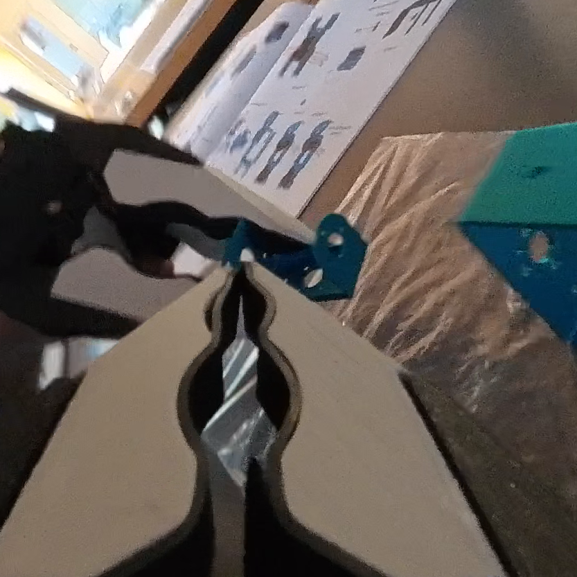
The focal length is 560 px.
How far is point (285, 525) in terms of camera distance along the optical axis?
69mm

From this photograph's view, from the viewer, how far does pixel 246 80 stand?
20.57 inches

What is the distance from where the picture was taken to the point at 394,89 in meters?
0.324

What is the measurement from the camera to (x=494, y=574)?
0.212 feet

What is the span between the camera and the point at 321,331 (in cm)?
10.7

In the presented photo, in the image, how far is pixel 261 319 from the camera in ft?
0.388

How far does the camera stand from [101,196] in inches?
9.42

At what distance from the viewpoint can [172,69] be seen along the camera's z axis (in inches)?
41.99
